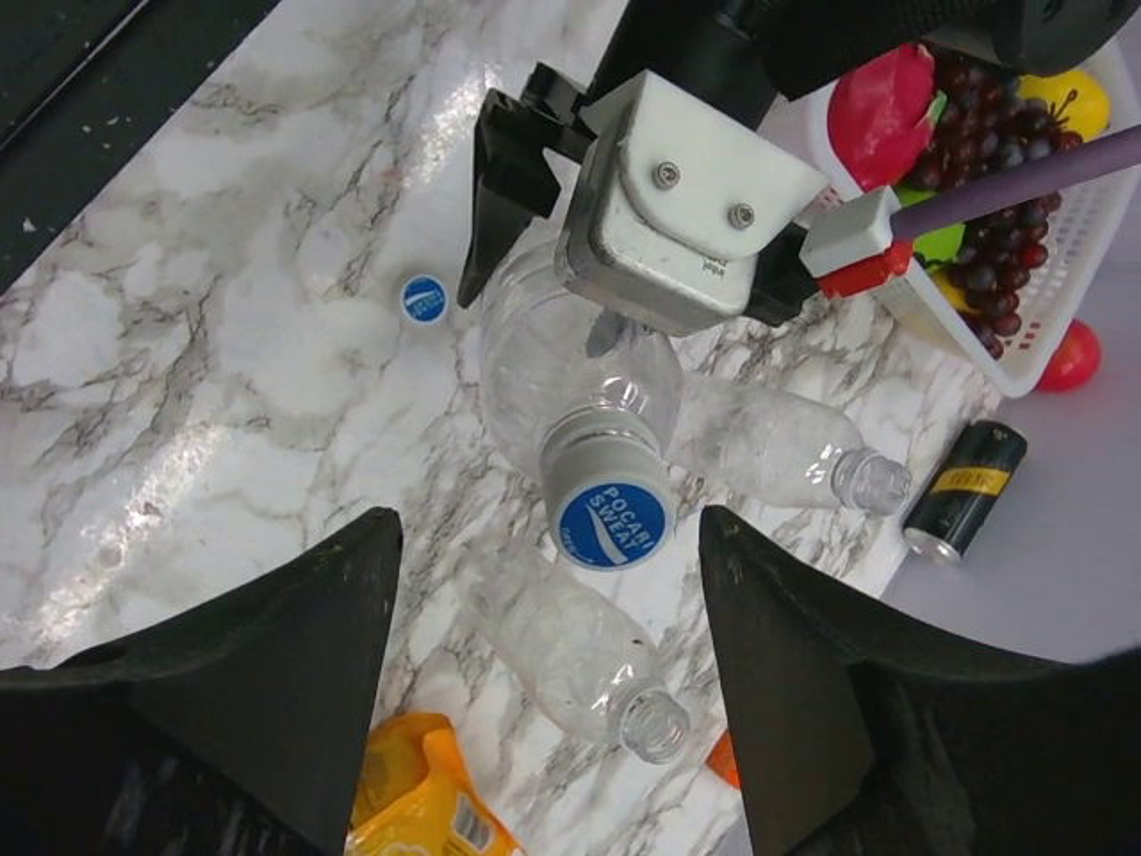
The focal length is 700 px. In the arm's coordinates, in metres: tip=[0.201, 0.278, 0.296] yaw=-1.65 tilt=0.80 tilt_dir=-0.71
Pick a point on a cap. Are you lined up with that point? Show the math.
Cap: pixel (608, 494)
Going straight down, the gripper lands at: (294, 358)
Gap right in the image ~ 0.016 m
Gap up in the image ~ 0.003 m
Image right, in the arm's axes = (cos(yaw), sin(yaw)) = (cos(-1.65), sin(-1.65)) = (-0.079, -0.997)
Image up, in the arm's axes = (-sin(yaw), cos(yaw)) = (0.997, -0.079)
Move = gap right * image right + gap up * image up = 0.016 * (-0.079, -0.997) + 0.003 * (0.997, -0.079) = (0.002, -0.016) m
Target = tip + move = (0.201, 0.278) + (0.002, -0.016) = (0.203, 0.262) m
Length of the move = sqrt(0.002**2 + (-0.016)**2) = 0.016 m
Lined up (within 0.02 m)? 0.016 < 0.02, so yes
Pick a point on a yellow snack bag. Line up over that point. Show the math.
Yellow snack bag: pixel (418, 806)
Going straight down, the gripper lands at: (294, 358)
Gap right in the image ~ 0.027 m
Gap up in the image ~ -0.253 m
Image right, in the arm's axes = (cos(yaw), sin(yaw)) = (cos(-1.65), sin(-1.65)) = (-0.079, -0.997)
Image up, in the arm's axes = (-sin(yaw), cos(yaw)) = (0.997, -0.079)
Move = gap right * image right + gap up * image up = 0.027 * (-0.079, -0.997) + (-0.253) * (0.997, -0.079) = (-0.254, -0.007) m
Target = tip + move = (0.201, 0.278) + (-0.254, -0.007) = (-0.053, 0.271) m
Length of the move = sqrt((-0.254)**2 + (-0.007)**2) = 0.254 m
Already lined up (within 0.02 m)? 0.254 >= 0.02, so no
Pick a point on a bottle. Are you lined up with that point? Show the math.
Bottle: pixel (583, 660)
Going straight down, the gripper lands at: (294, 358)
Gap right in the image ~ 0.086 m
Gap up in the image ~ -0.130 m
Image right, in the arm's axes = (cos(yaw), sin(yaw)) = (cos(-1.65), sin(-1.65)) = (-0.079, -0.997)
Image up, in the arm's axes = (-sin(yaw), cos(yaw)) = (0.997, -0.079)
Move = gap right * image right + gap up * image up = 0.086 * (-0.079, -0.997) + (-0.130) * (0.997, -0.079) = (-0.136, -0.075) m
Target = tip + move = (0.201, 0.278) + (-0.136, -0.075) = (0.065, 0.203) m
Length of the move = sqrt((-0.136)**2 + (-0.075)**2) = 0.155 m
Lined up (within 0.02 m)? 0.155 >= 0.02, so no
